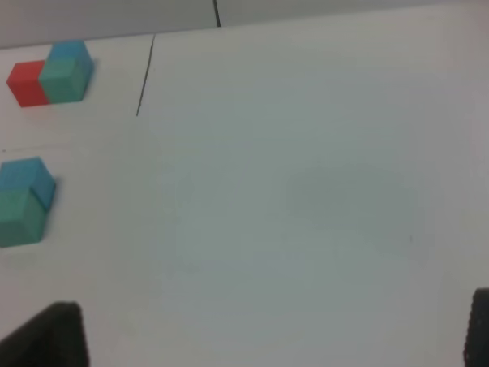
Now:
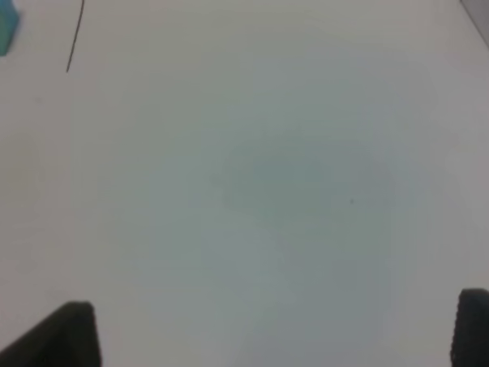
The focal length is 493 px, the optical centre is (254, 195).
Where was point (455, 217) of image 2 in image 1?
out of view
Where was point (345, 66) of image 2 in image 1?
[403, 97]
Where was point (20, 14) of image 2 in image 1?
[95, 62]
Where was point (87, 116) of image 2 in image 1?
[154, 154]
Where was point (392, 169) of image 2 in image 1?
[453, 201]
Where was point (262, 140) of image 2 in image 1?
[319, 173]
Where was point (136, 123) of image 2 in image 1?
[199, 160]
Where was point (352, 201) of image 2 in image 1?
[411, 235]
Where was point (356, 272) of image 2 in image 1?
[416, 307]
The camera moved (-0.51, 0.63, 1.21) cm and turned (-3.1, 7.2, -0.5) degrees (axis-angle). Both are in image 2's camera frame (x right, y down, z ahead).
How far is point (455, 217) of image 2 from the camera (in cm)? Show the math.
Same point in image 1: out of view, so can't triangulate
Depth by eye: about 42.1 cm
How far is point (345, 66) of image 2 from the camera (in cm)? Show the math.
Same point in image 1: (403, 97)
Lens distortion: small
Without the rotation = (403, 97) rotated by (3.1, -7.2, 0.5) degrees = (340, 73)
Parallax in y = 73 - 66 = 7 px, too small to triangulate
Depth by eye: about 54.6 cm
